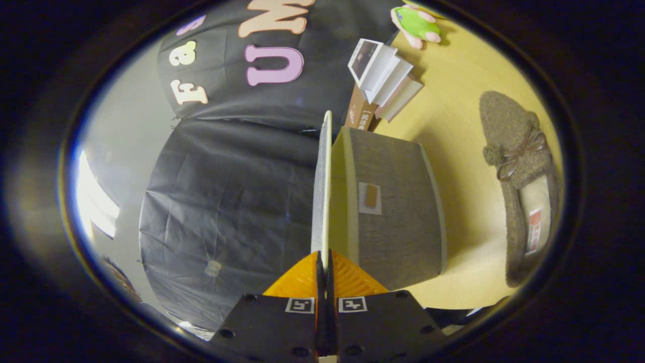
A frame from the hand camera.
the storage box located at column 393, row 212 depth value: 7.3 in
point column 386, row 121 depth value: 16.0 in
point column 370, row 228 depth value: 6.7 in
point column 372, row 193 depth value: 7.4 in
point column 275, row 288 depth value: 3.1 in
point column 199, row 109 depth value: 31.7 in
